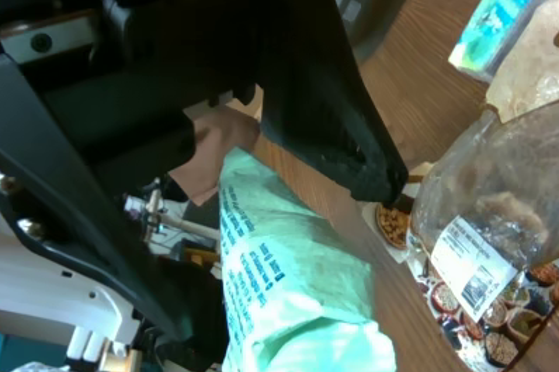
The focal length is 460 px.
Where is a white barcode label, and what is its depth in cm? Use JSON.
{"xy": [472, 267], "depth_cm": 25.1}
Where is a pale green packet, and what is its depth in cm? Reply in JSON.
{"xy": [311, 344], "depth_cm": 6.2}
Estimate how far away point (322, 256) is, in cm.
6.9
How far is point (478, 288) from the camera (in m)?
0.248
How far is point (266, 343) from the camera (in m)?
0.064
